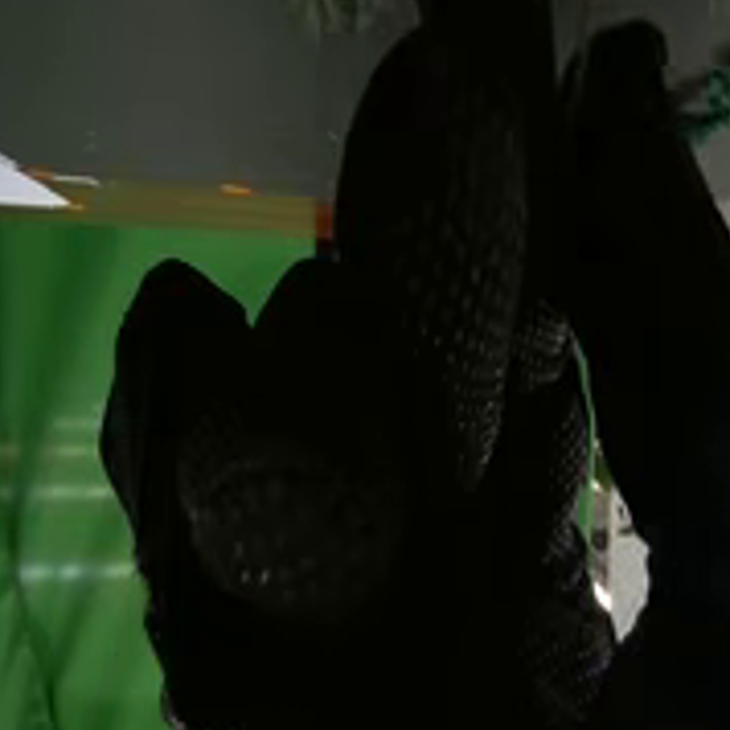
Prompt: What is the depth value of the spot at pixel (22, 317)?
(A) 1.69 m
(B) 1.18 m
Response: B

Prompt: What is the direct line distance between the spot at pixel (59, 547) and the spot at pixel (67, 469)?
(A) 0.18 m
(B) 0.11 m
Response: B

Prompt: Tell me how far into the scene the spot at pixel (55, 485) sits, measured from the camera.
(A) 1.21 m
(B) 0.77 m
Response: A

